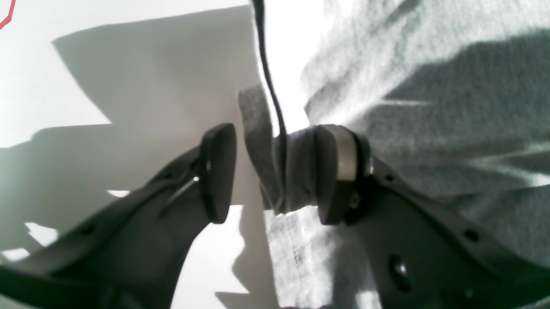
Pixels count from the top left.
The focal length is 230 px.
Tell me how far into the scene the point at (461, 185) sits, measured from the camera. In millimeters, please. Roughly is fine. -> About 112 mm from the camera.
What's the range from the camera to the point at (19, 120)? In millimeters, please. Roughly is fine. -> Somewhere near 162 mm.
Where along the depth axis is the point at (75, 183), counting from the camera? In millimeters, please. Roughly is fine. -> It's roughly 158 mm from the lens.
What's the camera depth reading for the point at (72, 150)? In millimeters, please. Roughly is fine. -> I'd estimate 157 mm.
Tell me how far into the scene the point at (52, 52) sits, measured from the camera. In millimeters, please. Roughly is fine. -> 156 mm or so.
